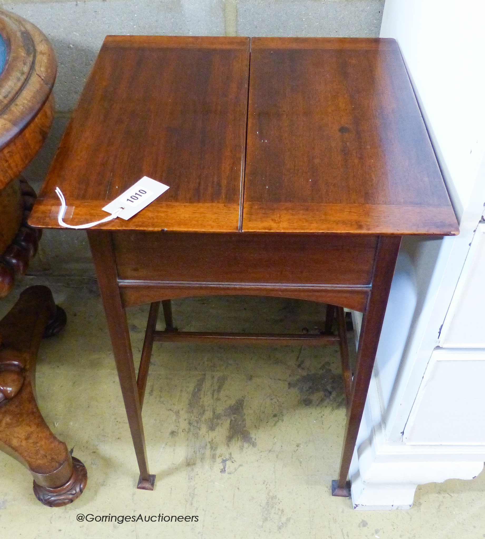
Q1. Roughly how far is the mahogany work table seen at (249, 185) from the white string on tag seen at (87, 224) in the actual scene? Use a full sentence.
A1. The white string on tag seen at (87, 224) lies at a distance from the mahogany work table seen at (249, 185) of about 18.6cm.

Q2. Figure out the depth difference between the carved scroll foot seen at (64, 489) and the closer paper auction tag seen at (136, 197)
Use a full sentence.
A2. The depth of the carved scroll foot seen at (64, 489) exceeds that of the paper auction tag seen at (136, 197) by 37.2cm.

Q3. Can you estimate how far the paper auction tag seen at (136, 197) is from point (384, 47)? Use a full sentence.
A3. The estimated distance from the paper auction tag seen at (136, 197) to point (384, 47) is 48.0cm.

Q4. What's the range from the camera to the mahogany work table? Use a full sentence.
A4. The mahogany work table appears at a camera distance of 87.9cm.

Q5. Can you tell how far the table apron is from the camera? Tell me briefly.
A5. The table apron sits 90.4cm from the camera.

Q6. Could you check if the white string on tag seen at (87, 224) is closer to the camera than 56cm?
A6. No.

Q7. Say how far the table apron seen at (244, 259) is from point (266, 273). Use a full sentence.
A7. A straight line from the table apron seen at (244, 259) to point (266, 273) would be 3.4cm long.

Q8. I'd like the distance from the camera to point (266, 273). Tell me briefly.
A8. The range from the camera to point (266, 273) is 91.9cm.

